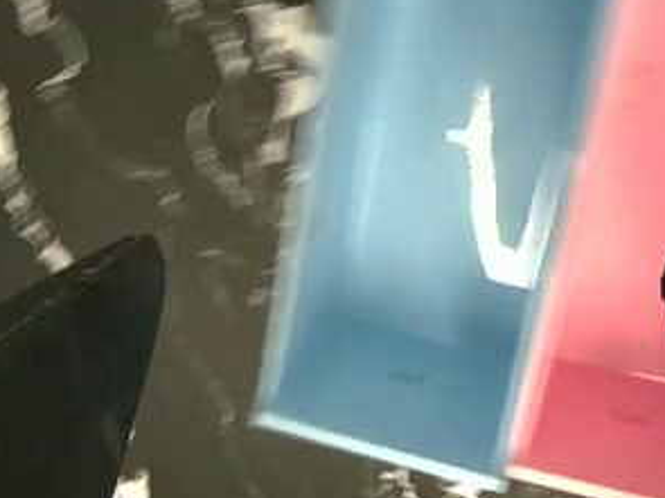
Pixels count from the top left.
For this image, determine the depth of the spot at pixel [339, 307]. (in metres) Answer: Depth: 0.33 metres.
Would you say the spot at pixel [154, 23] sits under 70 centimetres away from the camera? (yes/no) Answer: yes
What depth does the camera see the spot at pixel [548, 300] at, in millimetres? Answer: It's about 245 millimetres away.
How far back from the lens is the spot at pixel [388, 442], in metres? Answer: Maybe 0.26 metres.
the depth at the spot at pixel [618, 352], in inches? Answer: That's 12 inches.
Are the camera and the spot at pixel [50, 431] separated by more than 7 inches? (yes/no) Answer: no
